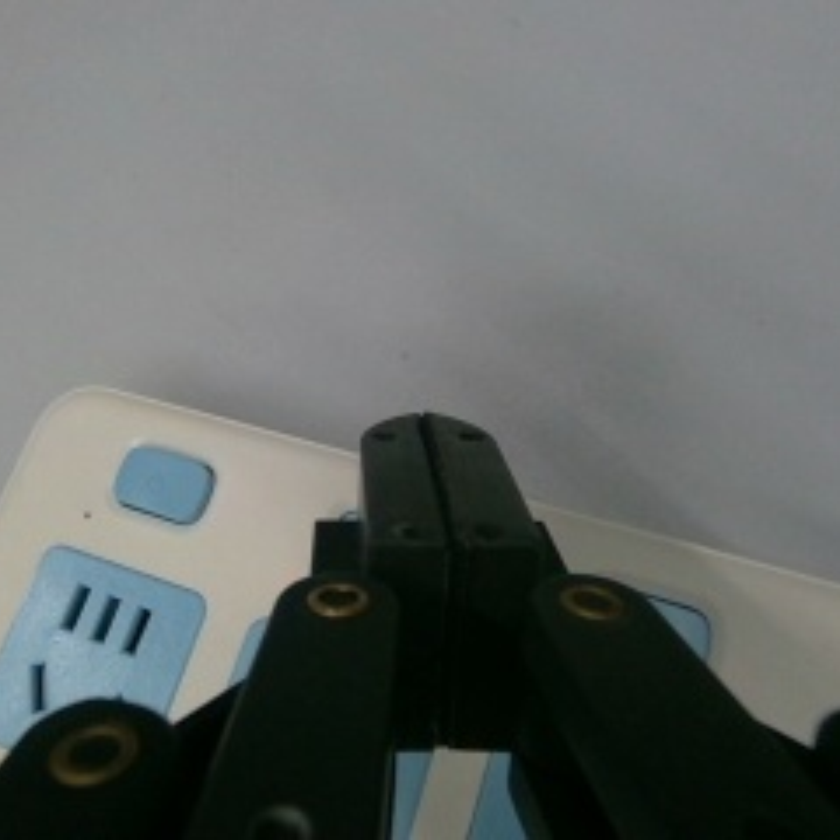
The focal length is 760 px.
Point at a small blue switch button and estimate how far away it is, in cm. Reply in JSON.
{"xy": [166, 484], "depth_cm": 13.8}
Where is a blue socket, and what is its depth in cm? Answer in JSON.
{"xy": [85, 645], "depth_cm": 13.0}
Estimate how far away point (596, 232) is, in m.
0.172
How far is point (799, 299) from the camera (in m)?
0.156
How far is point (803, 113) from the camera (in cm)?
17.2
